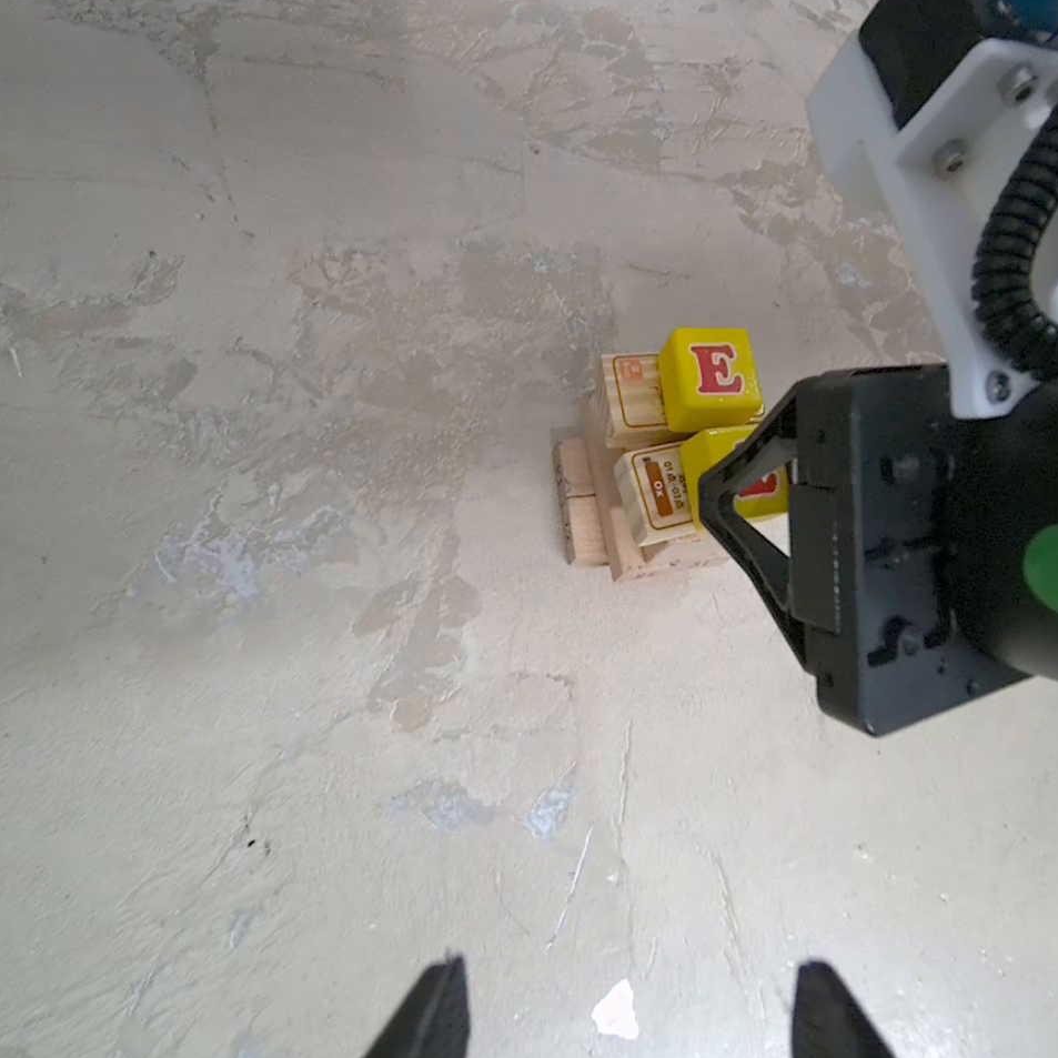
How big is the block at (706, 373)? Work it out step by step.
Physical span ≈ 3.2 cm
Edge pixels: (698, 329), (716, 425)
Span in pixels = sqrt((716 - 698)^2 + (425 - 329)^2) = 98 px
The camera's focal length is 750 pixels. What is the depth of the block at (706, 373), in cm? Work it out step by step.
Distance = focal length * physical span / span in pixels = 750 * 3.2 / 98 = 24.5 cm
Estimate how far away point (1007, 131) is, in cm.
15.2
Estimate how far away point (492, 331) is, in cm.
34.1
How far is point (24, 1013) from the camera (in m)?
0.23
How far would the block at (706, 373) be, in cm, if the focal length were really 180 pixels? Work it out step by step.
Distance = focal length * physical span / span in pixels = 180 * 3.2 / 98 = 5.9 cm
